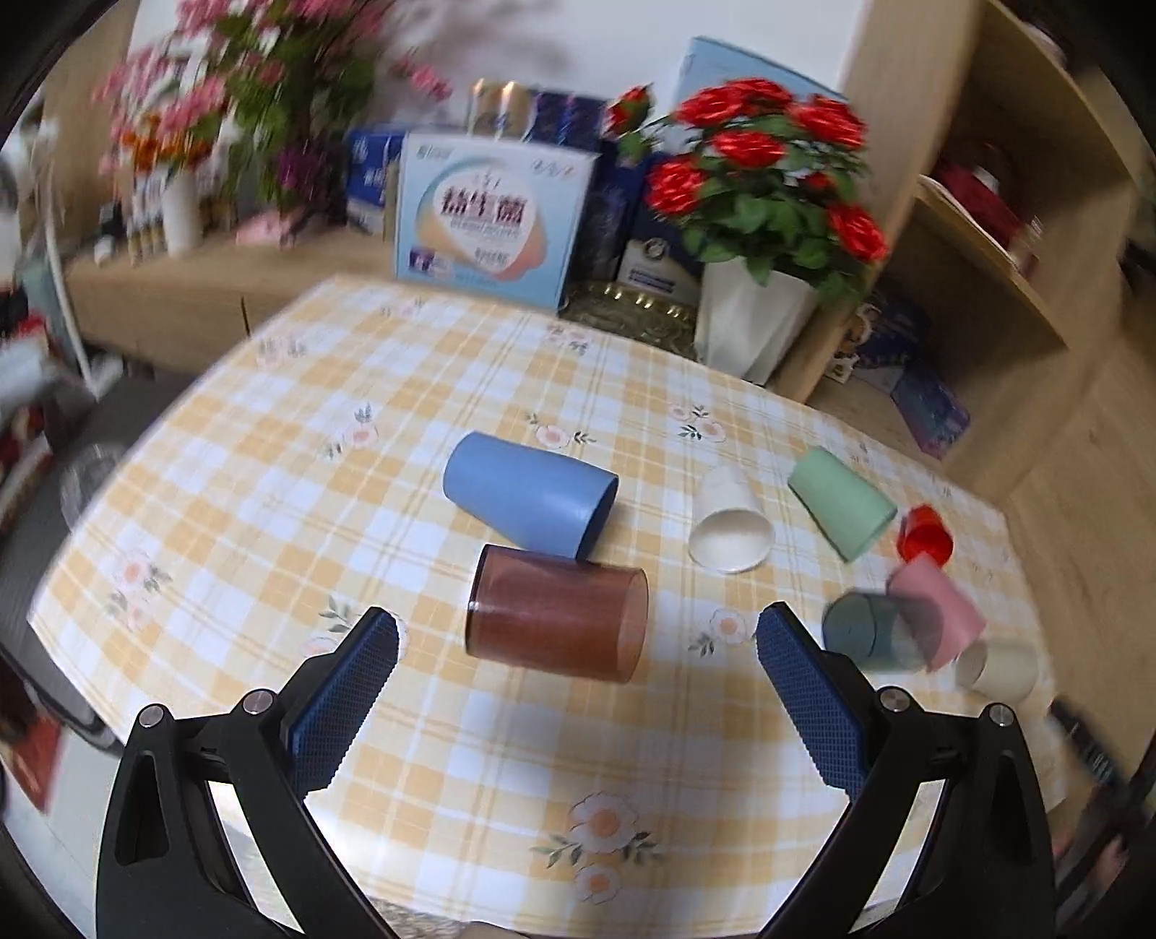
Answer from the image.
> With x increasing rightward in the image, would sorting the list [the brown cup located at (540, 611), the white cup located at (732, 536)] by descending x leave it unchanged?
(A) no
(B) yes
(A)
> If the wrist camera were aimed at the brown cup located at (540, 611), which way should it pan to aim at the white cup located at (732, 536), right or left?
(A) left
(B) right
(B)
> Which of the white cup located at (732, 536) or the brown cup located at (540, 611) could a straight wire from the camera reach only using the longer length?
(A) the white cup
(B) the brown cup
(A)
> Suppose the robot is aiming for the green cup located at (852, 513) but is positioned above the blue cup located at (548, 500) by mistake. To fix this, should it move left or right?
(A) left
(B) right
(B)
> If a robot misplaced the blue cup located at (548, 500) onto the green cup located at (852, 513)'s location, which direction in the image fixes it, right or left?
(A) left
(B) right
(A)
